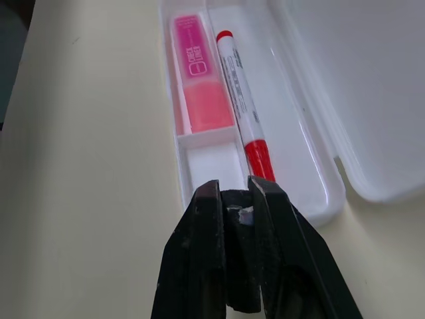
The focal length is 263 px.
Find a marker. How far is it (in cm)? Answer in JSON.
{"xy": [238, 89], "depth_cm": 17.5}
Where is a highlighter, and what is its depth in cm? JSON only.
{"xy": [197, 86], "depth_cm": 17.4}
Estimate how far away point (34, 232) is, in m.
0.151
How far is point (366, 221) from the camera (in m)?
0.147
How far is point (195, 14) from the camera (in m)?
0.223
